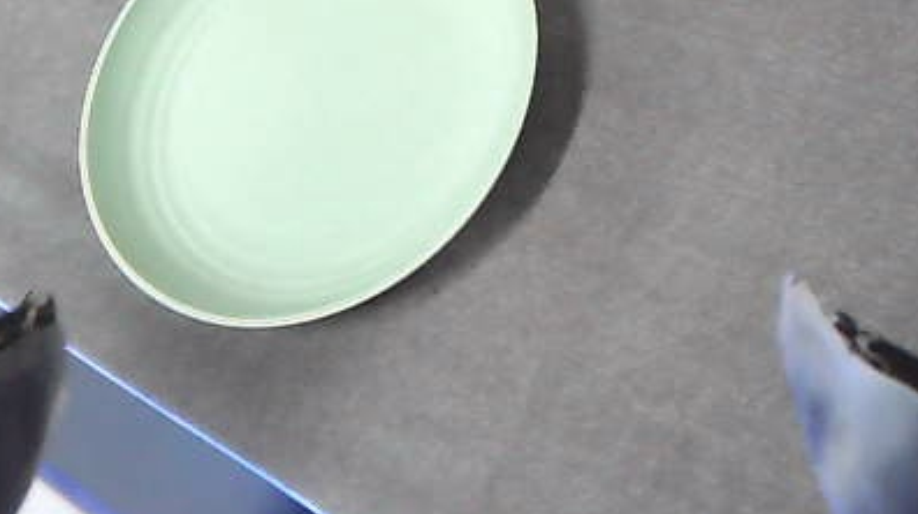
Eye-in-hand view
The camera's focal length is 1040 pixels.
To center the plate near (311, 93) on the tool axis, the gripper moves 4.9cm to the left and 7.2cm down.
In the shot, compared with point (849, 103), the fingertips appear lower.
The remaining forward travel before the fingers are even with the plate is 29.0cm.
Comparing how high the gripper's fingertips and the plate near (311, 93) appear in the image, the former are lower.
